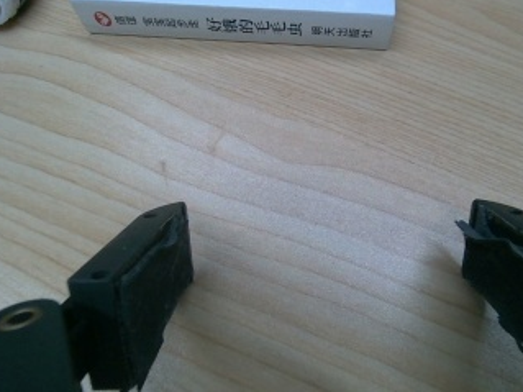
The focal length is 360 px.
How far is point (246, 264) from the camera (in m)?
0.10
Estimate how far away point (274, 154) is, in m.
0.12
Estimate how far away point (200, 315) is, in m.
0.10
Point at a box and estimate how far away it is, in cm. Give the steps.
Location: (328, 22)
Edge pixels: (84, 23), (392, 23)
Apparent span = 392 − 84 = 308 px
Real span ≈ 12.9 cm
Distance = focal length × real span ÷ apparent span = 360 × 12.9 ÷ 308 = 15.1 cm
